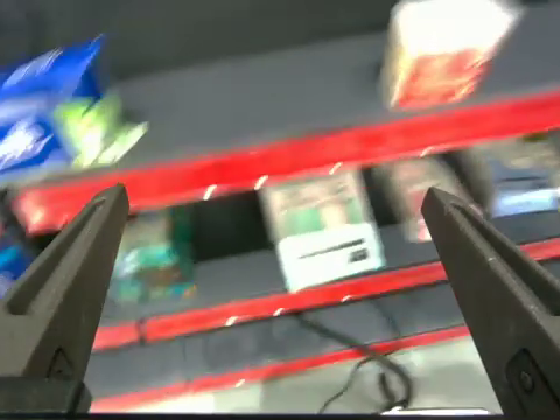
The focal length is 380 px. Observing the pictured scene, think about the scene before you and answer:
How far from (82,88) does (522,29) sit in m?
0.466

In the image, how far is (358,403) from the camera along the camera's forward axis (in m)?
1.095

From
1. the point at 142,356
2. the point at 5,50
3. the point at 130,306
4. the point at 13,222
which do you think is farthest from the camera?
the point at 142,356

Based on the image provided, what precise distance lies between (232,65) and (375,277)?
47.9 cm

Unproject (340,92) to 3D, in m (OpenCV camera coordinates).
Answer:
(0.062, -0.122, 0.409)

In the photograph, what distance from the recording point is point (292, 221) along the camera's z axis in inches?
27.89

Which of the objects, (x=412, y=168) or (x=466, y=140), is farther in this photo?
(x=412, y=168)

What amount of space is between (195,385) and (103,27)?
34.62 inches

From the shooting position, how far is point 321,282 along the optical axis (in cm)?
71.4

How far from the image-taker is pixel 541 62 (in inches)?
16.56

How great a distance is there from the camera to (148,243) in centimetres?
56.1

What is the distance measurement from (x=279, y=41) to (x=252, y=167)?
0.184 m

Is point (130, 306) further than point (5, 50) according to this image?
Yes

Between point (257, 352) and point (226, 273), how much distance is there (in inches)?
14.56

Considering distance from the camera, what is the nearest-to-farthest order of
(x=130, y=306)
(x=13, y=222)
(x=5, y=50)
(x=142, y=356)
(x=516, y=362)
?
(x=516, y=362) → (x=13, y=222) → (x=5, y=50) → (x=130, y=306) → (x=142, y=356)

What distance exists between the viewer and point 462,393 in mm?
1096

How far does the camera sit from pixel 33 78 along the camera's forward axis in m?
0.291

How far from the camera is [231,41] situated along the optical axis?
0.469 m

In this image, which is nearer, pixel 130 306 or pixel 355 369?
pixel 130 306

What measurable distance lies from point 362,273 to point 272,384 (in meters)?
0.572

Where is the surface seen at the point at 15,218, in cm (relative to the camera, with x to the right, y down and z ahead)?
(-27.8, 0.9, 38.1)

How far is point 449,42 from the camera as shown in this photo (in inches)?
13.01

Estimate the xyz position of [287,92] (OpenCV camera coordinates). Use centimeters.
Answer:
(0.8, -12.5, 41.2)
